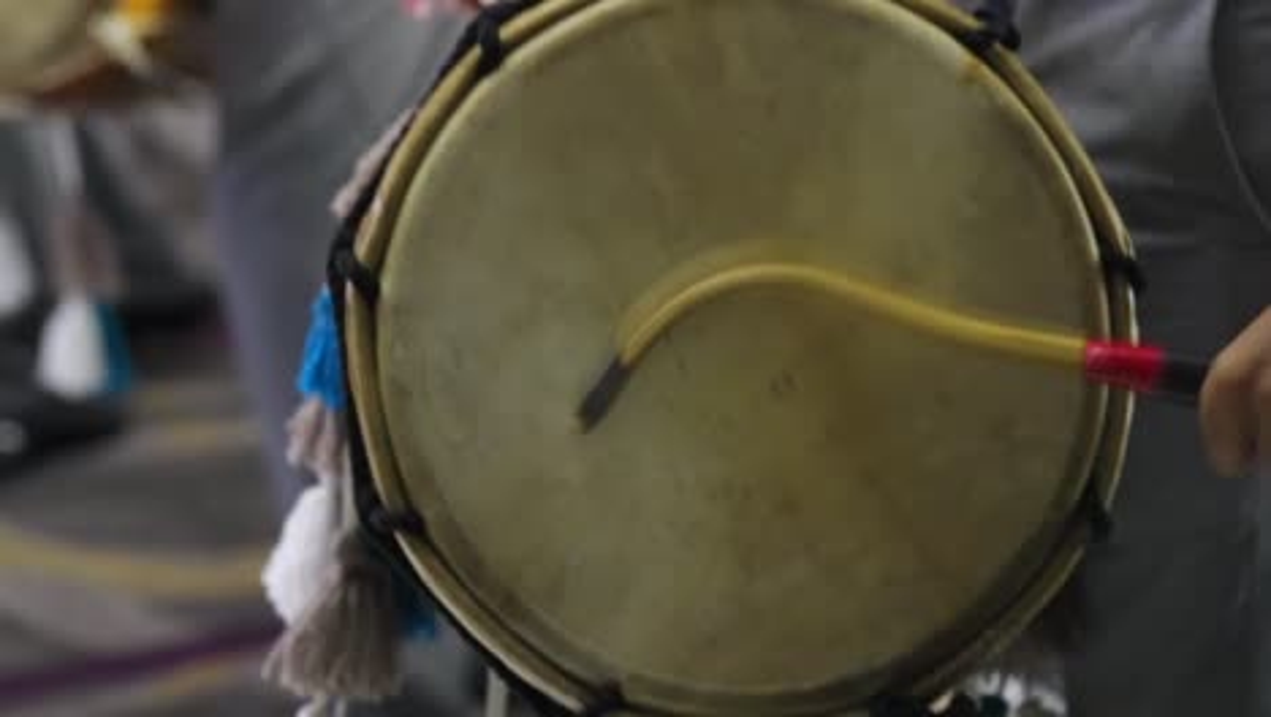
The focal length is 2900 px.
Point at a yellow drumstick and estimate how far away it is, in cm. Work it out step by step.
Location: (894, 310)
Endpoints: (628, 321), (1204, 365)
Size in pixels = √((1204 − 628)² + (365 − 321)²) = 578 px
True size ≈ 27.0 cm
Depth = focal length × true size ÷ size in pixels = 2900 × 27.0 ÷ 578 = 135.5 cm
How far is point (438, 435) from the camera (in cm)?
140.2
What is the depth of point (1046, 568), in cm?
143.6
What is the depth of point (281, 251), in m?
1.964
